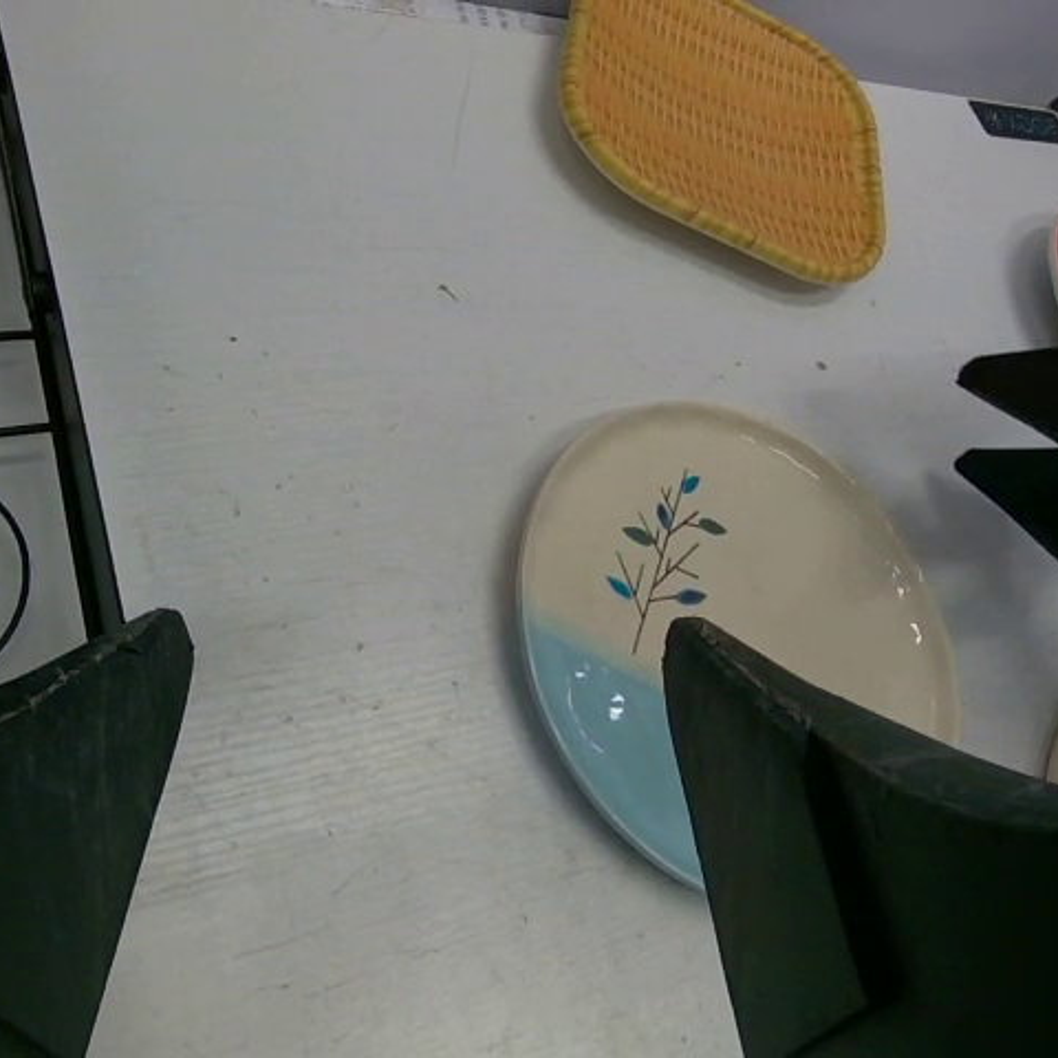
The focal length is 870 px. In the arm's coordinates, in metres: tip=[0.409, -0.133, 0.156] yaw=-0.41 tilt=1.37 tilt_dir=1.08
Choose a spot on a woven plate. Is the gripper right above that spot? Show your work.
Woven plate: at (706, 109)
Spot straight below the gripper: (267, 785)
Error right in the image ≈ 0.202 m
Error up in the image ≈ 0.382 m
Image right, in the arm's axes = (cos(yaw), sin(yaw)) = (cos(-0.41), sin(-0.41)) = (0.917, -0.399)
Image up, in the arm's axes = (-sin(yaw), cos(yaw)) = (0.399, 0.917)
Move = error right × image right + error up × image up = 0.202 × (0.917, -0.399) + 0.382 × (0.399, 0.917) = (0.338, 0.270) m
Goal = tip + move = (0.409, -0.133) + (0.338, 0.270) = (0.747, 0.137) m
Distance to move = √(0.338² + 0.270²) = 0.433 m
Lined up (within 0.02 m)? 0.433 ≥ 0.02, so no
